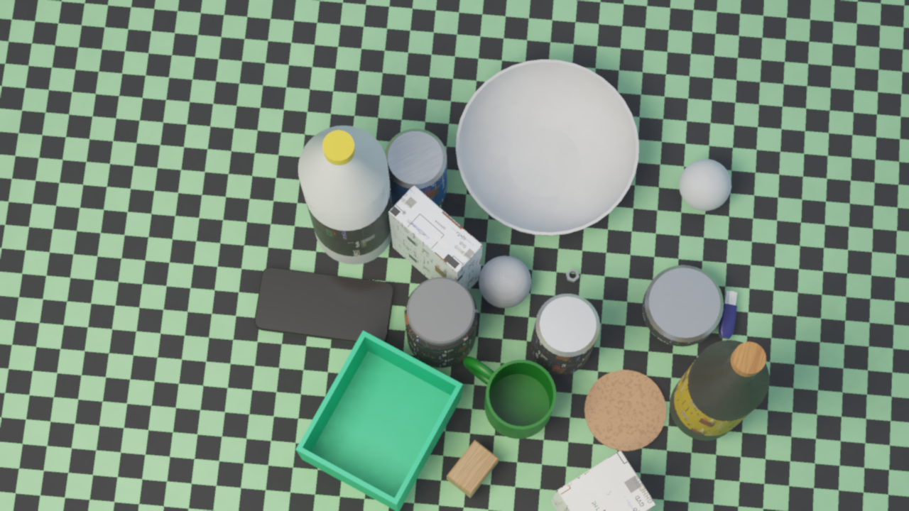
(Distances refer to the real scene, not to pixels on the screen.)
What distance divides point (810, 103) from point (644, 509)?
0.52 metres

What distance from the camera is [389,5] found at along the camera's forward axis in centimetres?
207.9

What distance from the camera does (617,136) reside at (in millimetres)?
2013

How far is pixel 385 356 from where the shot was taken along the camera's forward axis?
195.9cm

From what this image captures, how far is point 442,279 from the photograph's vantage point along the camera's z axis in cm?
186.5

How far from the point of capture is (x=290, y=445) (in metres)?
1.96

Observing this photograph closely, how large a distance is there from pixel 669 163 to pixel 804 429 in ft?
1.08

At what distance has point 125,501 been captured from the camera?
1.95 metres

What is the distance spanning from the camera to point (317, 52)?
206.6cm

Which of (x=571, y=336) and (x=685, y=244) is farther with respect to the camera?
(x=685, y=244)

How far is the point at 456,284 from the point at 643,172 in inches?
11.64

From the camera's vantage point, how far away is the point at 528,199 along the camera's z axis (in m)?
2.02

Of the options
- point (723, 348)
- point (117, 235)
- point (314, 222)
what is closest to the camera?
point (723, 348)

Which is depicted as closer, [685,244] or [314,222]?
[314,222]

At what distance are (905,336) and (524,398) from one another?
0.42 meters

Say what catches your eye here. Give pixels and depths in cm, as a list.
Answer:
- plug (728, 316): 198.6 cm
- bottle (347, 193): 176.4 cm

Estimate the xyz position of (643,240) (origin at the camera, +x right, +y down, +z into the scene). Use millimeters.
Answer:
(209, -17, 2017)

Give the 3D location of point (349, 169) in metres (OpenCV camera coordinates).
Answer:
(-0.101, -0.082, 1.742)
